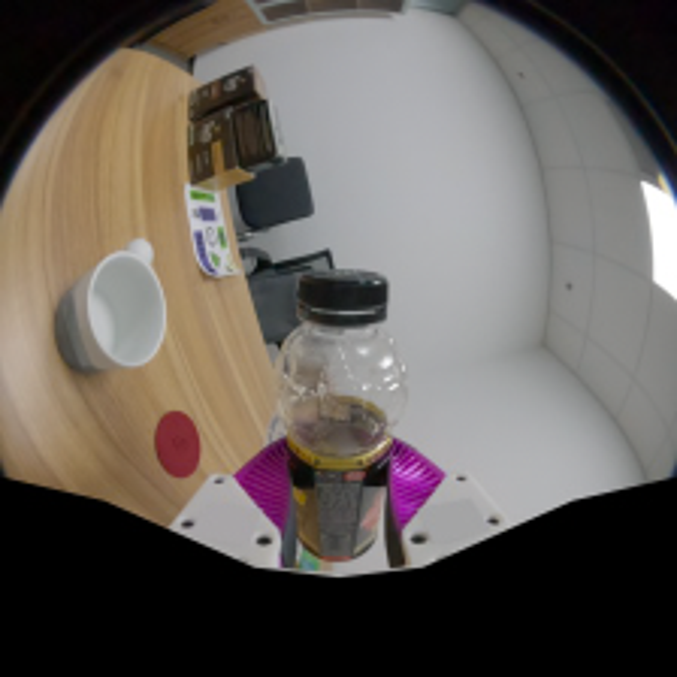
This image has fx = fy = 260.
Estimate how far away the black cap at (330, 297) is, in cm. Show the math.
Actual size: about 3.2 cm
Endpoints: (300, 297), (385, 297)
Size in pixels = 385 - 300 = 85 px
Distance = focal length * actual size / size in pixels = 260 * 3.2 / 85 = 9.8 cm
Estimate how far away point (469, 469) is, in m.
1.093
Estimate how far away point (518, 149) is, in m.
1.187
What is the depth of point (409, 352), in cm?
183.9
